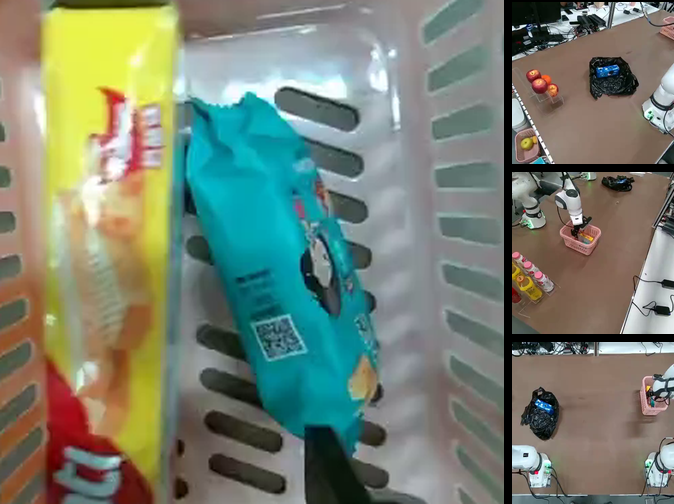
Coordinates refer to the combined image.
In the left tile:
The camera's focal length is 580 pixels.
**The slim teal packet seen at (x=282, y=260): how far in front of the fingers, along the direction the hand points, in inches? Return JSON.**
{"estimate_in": 1.3}

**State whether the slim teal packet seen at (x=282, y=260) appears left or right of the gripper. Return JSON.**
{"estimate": "right"}

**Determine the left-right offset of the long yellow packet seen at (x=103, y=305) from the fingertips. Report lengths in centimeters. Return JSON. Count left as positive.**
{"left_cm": 1.2}

